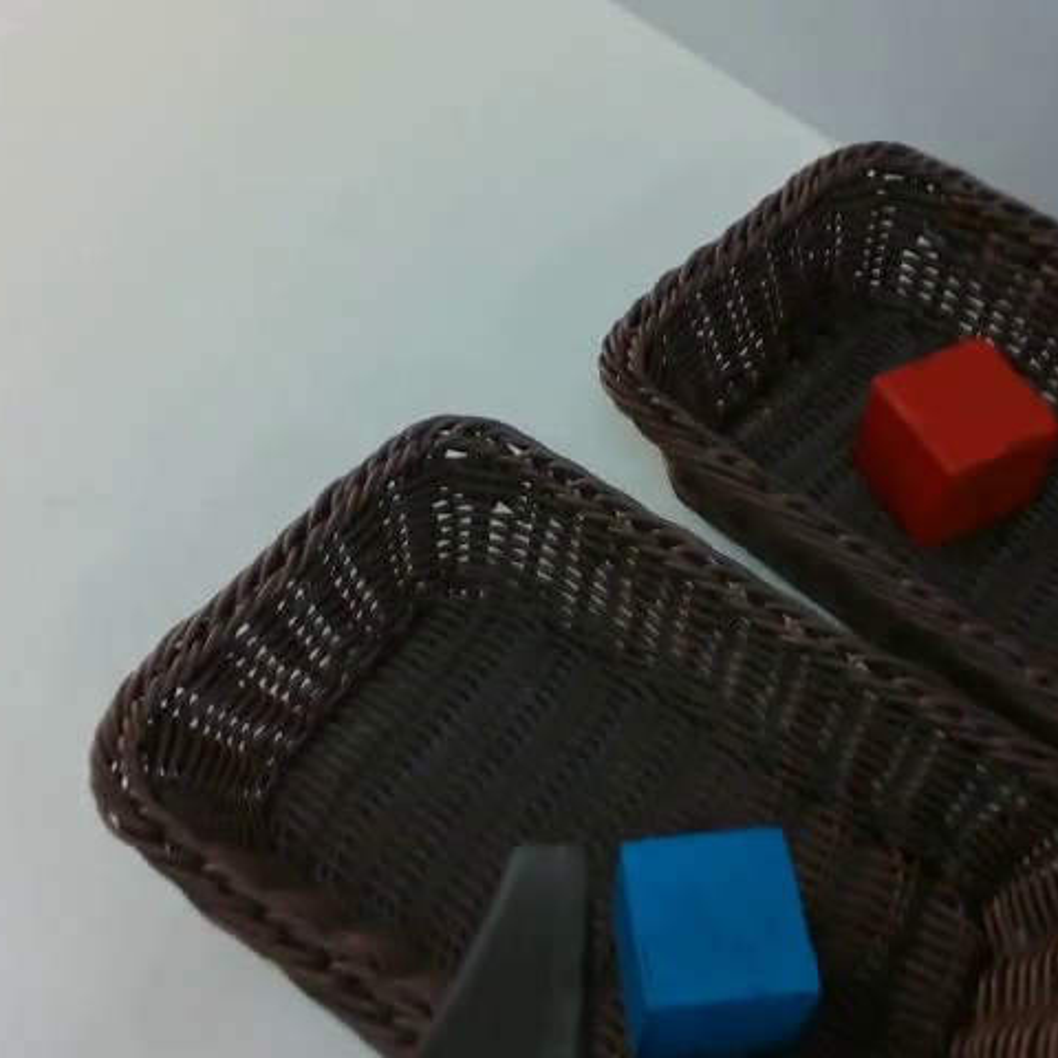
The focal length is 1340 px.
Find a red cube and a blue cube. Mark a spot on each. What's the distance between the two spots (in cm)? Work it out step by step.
Red cube: pixel (955, 437), depth ~ 47.7 cm
Blue cube: pixel (713, 942), depth ~ 37.7 cm
Offset across the image ~ 18.1 cm
Depth offset = 47.7 - 37.7 = 10.0 cm
Distance = sqrt(offset across the image**2 + depth offset**2) = sqrt(18.1**2 + 10.0**2) = 20.7 cm
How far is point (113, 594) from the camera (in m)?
0.515
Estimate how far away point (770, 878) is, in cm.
38.8
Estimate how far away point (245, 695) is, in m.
0.448
